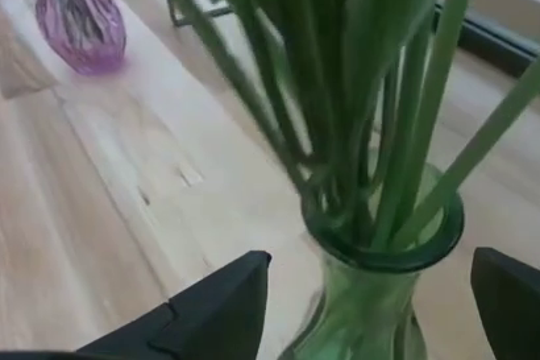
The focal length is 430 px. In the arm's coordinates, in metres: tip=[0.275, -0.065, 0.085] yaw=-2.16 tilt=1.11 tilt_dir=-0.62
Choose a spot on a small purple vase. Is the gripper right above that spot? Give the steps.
Small purple vase: pixel (79, 16)
Spot straight below the gripper: (372, 263)
Offset right in the picture: about -0.195 m
Offset up in the picture: about 0.249 m
Picture right, in the arm's axes = (cos(yaw), sin(yaw)) = (cos(-2.16), sin(-2.16)) = (-0.556, -0.831)
Picture up, in the arm's axes = (-sin(yaw), cos(yaw)) = (0.831, -0.556)
Move = offset right * picture right + offset up * picture up = -0.195 * (-0.556, -0.831) + 0.249 * (0.831, -0.556) = (0.315, 0.024) m
Goal = tip + move = (0.275, -0.065) + (0.315, 0.024) = (0.590, -0.041) m
Length of the move = sqrt(0.315^2 + 0.024^2) = 0.316 m
Lined up (within 0.02 m)? 0.316 >= 0.02, so no
